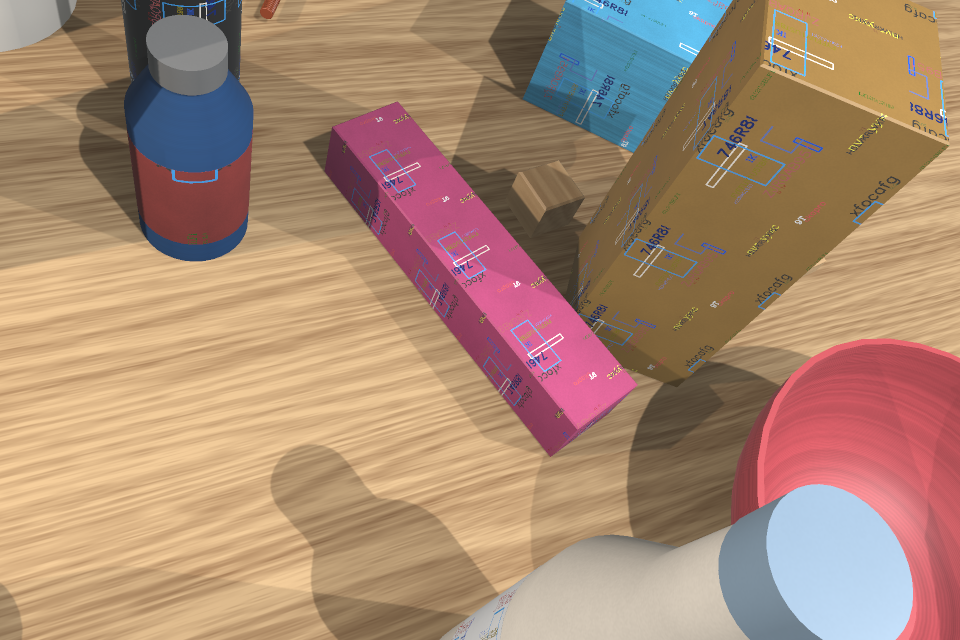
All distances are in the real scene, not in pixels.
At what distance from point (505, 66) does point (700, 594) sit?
0.427 metres

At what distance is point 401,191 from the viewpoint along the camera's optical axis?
1.346 feet

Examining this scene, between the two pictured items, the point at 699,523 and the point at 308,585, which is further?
the point at 699,523

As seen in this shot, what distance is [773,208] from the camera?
321 millimetres

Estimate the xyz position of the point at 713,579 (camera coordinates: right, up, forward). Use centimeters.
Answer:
(4.6, -5.2, 16.3)

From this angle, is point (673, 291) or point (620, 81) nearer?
point (673, 291)

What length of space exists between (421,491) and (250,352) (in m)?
0.104

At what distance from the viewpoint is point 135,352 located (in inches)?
14.65

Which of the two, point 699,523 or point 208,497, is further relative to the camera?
point 699,523

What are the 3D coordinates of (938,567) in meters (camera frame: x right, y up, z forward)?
(0.237, -0.128, 0.422)

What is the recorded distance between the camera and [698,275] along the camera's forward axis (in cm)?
36.4

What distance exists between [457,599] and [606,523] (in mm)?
83

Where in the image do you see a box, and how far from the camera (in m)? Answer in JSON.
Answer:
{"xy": [757, 173], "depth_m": 0.308}

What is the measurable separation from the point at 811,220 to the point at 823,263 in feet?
0.671

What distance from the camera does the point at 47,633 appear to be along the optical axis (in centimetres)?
31.0

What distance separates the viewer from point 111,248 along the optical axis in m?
0.394

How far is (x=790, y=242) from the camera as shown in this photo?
333 millimetres

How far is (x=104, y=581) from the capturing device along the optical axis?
1.061ft
